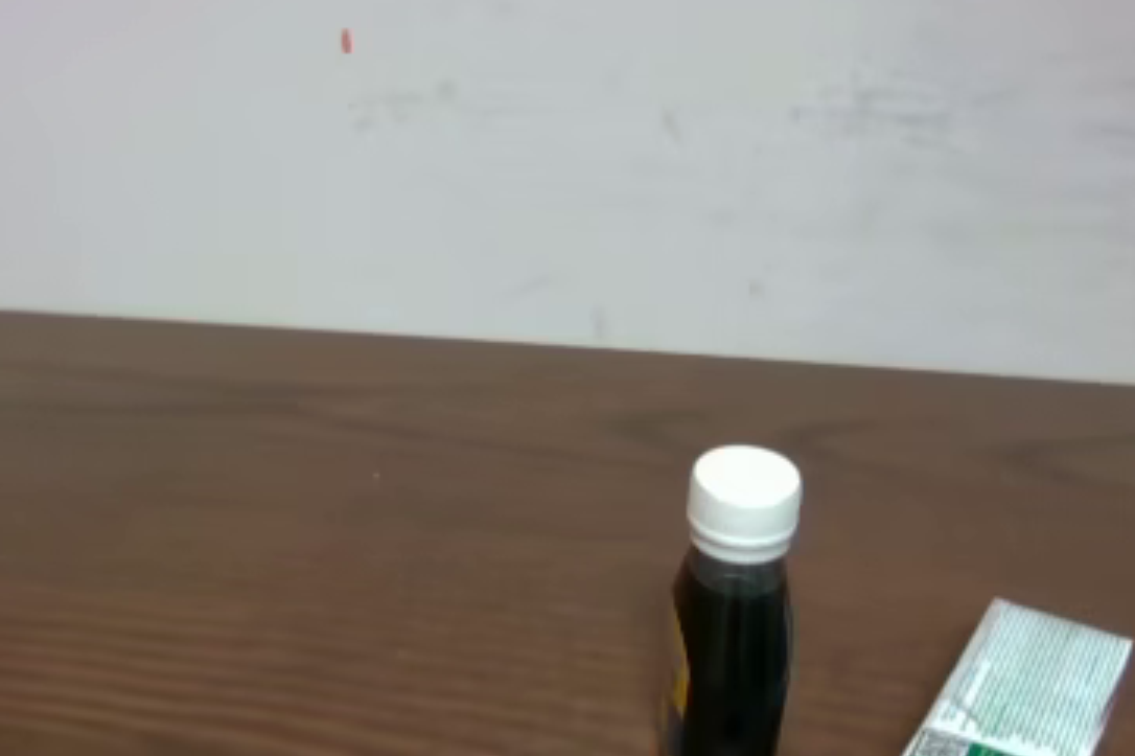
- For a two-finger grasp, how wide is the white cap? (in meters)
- roughly 0.028 m
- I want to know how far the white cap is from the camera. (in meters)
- Somewhere near 0.267 m.
